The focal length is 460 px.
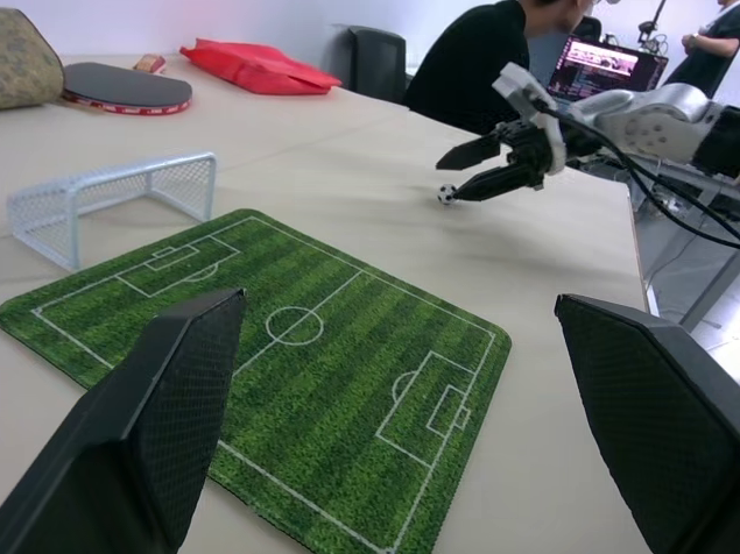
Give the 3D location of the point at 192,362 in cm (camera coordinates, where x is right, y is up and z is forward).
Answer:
(-2.9, -1.4, 7.4)

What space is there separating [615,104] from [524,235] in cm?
14.6

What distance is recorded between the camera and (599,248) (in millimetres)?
470

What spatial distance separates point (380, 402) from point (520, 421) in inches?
2.98

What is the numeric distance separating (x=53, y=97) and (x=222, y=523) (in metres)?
0.491

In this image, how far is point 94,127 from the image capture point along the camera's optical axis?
1.473 feet

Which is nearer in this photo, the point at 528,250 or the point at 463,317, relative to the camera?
the point at 463,317

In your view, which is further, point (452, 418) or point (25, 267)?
point (25, 267)

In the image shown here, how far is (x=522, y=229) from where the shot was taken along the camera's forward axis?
46.3 centimetres

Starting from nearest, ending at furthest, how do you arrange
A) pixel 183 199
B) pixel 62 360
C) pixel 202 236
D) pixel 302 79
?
1. pixel 62 360
2. pixel 202 236
3. pixel 183 199
4. pixel 302 79

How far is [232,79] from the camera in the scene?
70.6 cm

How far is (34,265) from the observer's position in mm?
260

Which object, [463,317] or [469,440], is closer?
[469,440]

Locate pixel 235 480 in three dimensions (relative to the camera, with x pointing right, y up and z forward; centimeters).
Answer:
(-5.2, -7.9, 17.6)

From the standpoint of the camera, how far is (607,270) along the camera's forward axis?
1.401 ft

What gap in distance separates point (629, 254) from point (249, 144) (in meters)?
0.417

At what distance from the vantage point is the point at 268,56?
769mm

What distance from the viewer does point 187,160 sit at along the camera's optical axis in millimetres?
297

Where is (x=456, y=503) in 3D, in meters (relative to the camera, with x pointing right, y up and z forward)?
(0.036, -0.095, 0.191)

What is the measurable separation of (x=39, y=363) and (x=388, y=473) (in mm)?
162

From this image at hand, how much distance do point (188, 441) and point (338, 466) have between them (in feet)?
0.433

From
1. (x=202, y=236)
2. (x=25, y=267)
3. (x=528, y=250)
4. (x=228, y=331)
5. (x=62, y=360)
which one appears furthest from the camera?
(x=528, y=250)

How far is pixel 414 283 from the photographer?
0.335 meters
